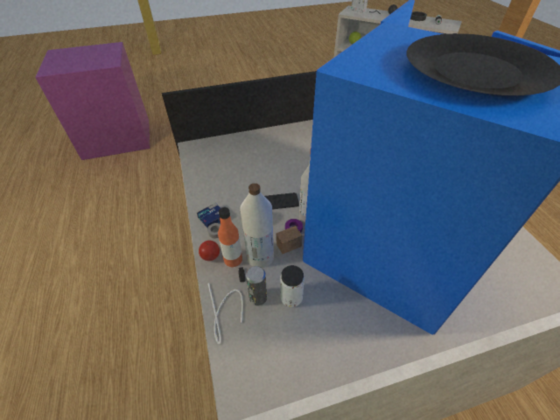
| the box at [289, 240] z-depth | 1.06 m |
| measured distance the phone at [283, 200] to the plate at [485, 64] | 0.77 m |
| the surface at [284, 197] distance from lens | 1.26 m |
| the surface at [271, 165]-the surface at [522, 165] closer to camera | The surface at [522, 165] |
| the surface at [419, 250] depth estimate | 0.74 m |
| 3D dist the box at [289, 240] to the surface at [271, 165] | 0.45 m |
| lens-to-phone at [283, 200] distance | 1.25 m |
